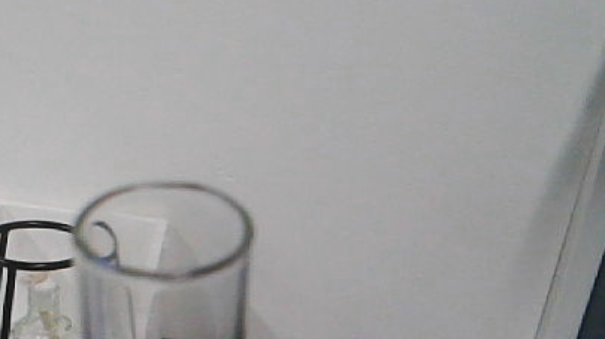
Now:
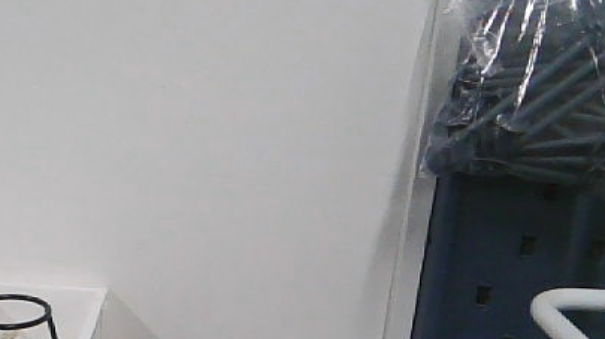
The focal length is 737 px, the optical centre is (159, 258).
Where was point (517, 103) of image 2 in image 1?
out of view
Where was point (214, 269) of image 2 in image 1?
[318, 201]
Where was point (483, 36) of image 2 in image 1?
out of view
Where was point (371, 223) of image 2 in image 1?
[550, 145]
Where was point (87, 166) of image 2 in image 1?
[153, 49]
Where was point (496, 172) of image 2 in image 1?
out of view
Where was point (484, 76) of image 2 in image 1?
out of view
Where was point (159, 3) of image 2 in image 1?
out of view
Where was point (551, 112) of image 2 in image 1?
out of view
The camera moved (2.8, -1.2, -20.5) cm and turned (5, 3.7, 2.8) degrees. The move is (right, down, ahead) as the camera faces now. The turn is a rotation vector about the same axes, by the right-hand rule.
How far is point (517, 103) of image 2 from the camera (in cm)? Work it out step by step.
Match in image 1: out of view, so can't triangulate
Depth ~ 65.6 cm
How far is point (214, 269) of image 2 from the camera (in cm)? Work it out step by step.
Match in image 1: (318, 201)
Lens distortion: small
Without the rotation = (318, 201) rotated by (-5, -3.7, -2.8) degrees = (267, 259)
Shift in x = 267 - 214 = 53 px
Pixels from centre = 267 - 159 = 108 px
Depth = (focal length * move right - pixels from centre * move ahead) / shift = (737 * 2.8 - 108 * (-20.5)) / 53 = (2063.6 - (-2214)) / 53 = 4277.6 / 53 = 80.7 cm
